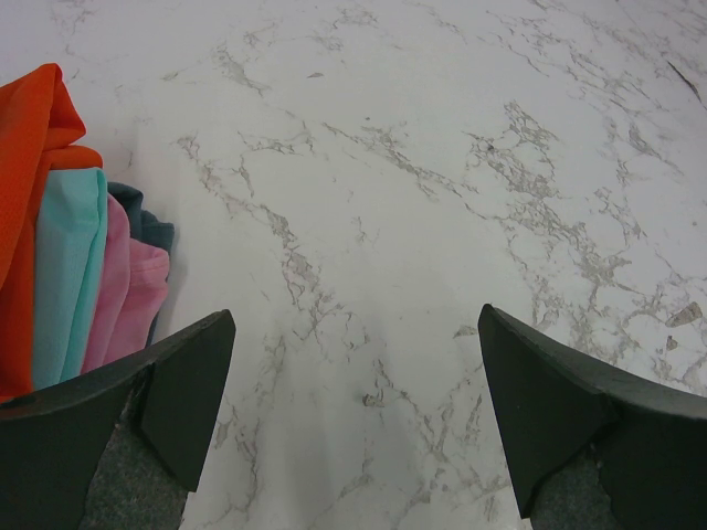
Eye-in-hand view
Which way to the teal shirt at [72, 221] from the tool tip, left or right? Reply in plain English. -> From what I can see, left.
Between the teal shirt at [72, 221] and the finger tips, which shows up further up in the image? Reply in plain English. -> In the image, the teal shirt at [72, 221] appears further up.
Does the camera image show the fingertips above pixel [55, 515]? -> Yes.
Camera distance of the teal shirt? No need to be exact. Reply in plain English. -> I'd say 17 centimetres.
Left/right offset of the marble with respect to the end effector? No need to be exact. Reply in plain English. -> Roughly 1 centimetre right for the marble.
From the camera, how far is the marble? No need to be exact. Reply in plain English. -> Depth: 29 centimetres.
